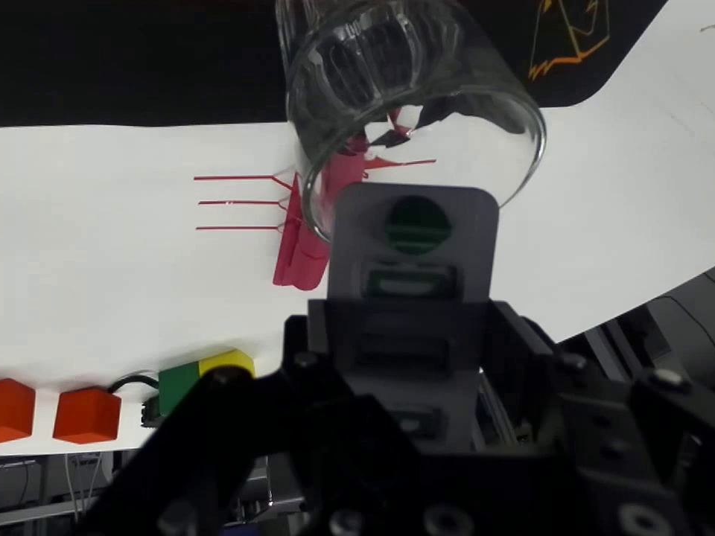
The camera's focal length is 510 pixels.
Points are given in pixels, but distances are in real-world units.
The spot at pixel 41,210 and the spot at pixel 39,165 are 4.0cm apart.
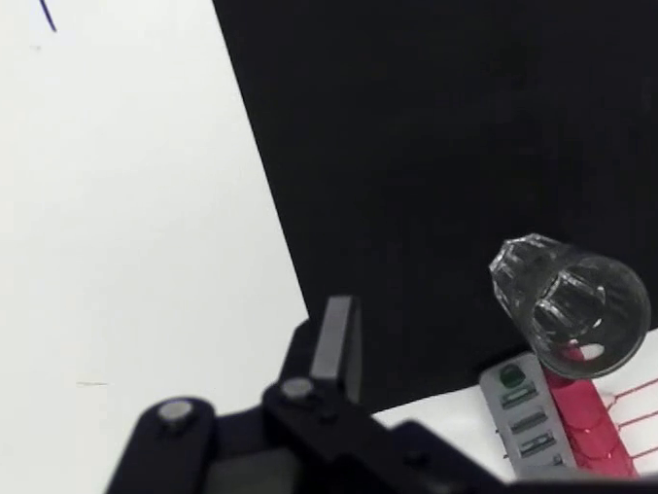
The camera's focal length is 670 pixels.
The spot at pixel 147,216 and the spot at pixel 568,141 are 31.3cm apart.
